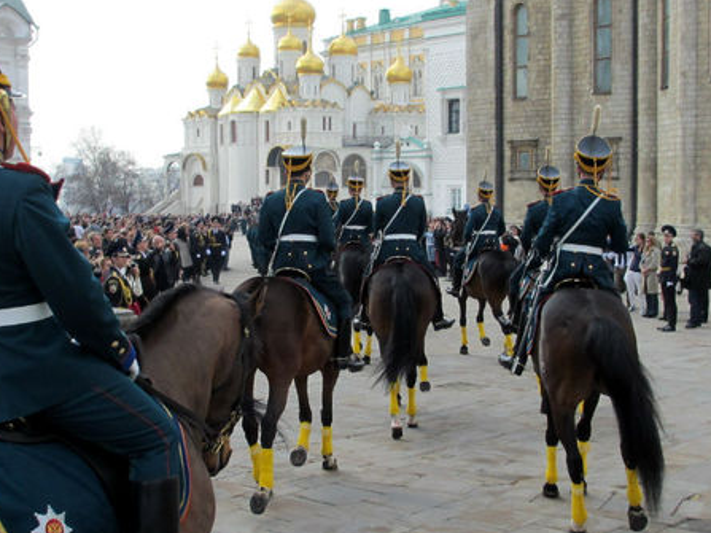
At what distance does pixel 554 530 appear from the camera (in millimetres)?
7182

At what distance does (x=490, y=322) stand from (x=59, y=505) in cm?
1760

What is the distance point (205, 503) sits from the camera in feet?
12.6

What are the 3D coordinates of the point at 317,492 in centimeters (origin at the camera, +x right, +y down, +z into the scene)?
(-29, 173, 825)

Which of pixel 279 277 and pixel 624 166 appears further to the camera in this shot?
pixel 624 166

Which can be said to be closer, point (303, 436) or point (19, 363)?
point (19, 363)

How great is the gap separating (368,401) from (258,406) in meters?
7.44

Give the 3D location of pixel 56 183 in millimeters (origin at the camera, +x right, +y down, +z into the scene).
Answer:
(-998, -276, 3586)

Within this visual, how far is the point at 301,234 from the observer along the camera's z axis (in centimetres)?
874

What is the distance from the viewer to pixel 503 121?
109 feet

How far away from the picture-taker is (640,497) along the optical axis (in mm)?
7408

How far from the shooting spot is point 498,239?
52.6 feet

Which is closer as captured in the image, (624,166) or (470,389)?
(470,389)

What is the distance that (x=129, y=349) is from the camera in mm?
3528

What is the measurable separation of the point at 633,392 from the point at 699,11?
2195cm

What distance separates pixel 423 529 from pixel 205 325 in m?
3.28

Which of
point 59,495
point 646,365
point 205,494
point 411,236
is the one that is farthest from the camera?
point 646,365

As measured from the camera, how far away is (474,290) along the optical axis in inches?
610

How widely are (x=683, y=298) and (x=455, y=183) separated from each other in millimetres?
46348

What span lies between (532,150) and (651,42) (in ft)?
16.7

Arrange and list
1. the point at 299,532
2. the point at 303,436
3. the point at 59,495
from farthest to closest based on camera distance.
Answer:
the point at 303,436, the point at 299,532, the point at 59,495

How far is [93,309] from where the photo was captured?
10.9 feet

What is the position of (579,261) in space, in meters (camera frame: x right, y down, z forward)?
(1.61, -0.03, 7.79)
